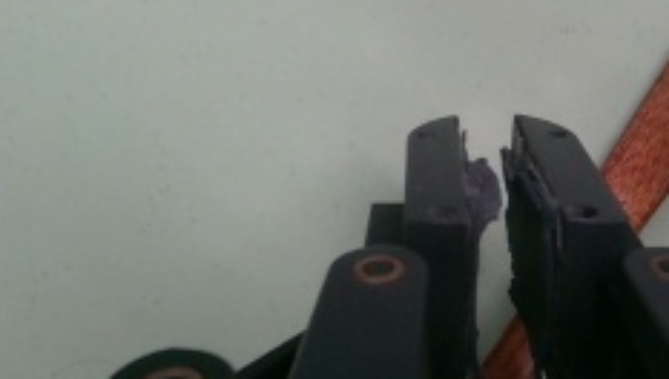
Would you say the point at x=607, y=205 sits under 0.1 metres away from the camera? yes
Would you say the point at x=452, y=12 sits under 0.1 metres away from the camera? no
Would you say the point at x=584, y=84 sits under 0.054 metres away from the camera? no
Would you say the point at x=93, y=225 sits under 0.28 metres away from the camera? yes
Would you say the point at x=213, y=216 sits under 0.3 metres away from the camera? yes
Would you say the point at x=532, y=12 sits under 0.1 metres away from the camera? no
